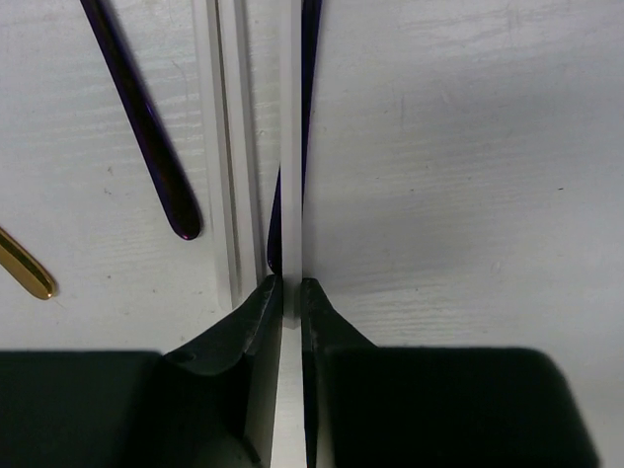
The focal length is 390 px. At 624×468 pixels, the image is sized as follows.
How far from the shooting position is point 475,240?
140mm

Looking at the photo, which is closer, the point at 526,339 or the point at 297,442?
the point at 526,339

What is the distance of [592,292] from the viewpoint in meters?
0.150

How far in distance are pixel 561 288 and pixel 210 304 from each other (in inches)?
5.42

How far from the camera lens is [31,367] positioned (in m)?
0.032

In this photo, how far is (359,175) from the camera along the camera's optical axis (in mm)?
130

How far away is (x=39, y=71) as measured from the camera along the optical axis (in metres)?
0.116

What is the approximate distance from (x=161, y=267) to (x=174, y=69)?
71 millimetres

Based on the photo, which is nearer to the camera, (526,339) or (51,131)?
(51,131)

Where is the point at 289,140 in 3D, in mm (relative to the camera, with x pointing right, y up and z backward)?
(-7, 30, -123)

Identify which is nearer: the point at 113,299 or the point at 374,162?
the point at 374,162

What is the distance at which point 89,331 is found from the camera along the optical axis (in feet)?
0.524

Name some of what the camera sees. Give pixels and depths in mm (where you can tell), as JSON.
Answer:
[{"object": "dark purple-blue handle", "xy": [310, 57], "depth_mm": 113}, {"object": "gold handle", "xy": [20, 267], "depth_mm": 145}, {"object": "slim clear white utensil", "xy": [290, 176]}]

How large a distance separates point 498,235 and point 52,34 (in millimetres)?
157

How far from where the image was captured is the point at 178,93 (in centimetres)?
11.9

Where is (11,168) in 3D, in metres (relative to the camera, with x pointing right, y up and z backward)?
(-0.102, 0.022, -0.129)

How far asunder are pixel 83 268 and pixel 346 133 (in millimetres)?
111

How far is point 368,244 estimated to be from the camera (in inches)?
5.56
